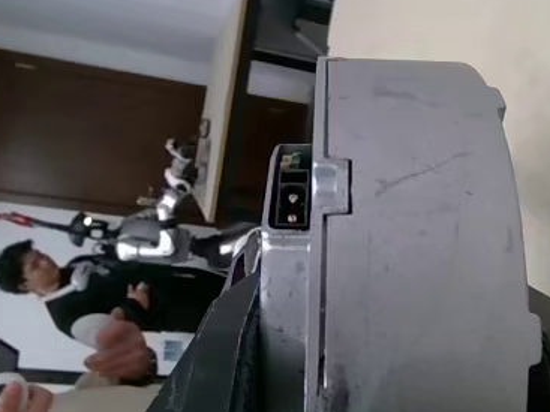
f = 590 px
Say how far the small connector at column 292, row 192 is from the spot at column 182, row 370. [cm] Say it as you would aloud. three centimetres
Say how far the spot at column 454, row 84 is from the spot at column 340, row 375. [cm] Say it as you would aloud. five centimetres
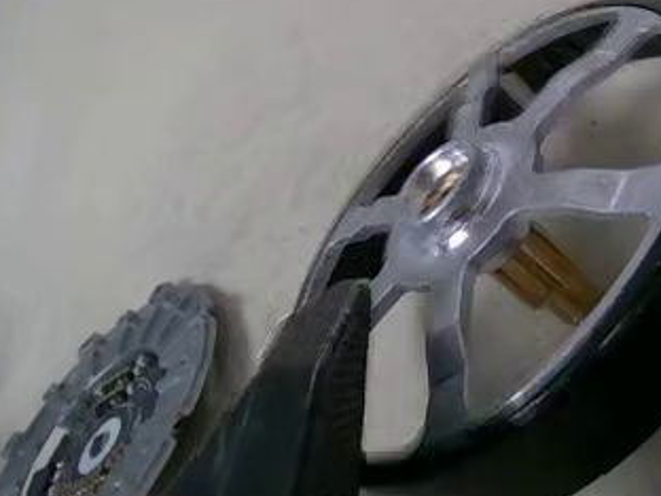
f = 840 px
Say how far the spot at column 475, row 68 is from the spoked rotor at column 556, row 253. [cm] Say it as you would aloud. four centimetres
Say how far the spot at column 448, row 255 is from the spot at column 227, row 302. [cm] Say it as you would aloud. twelve centimetres
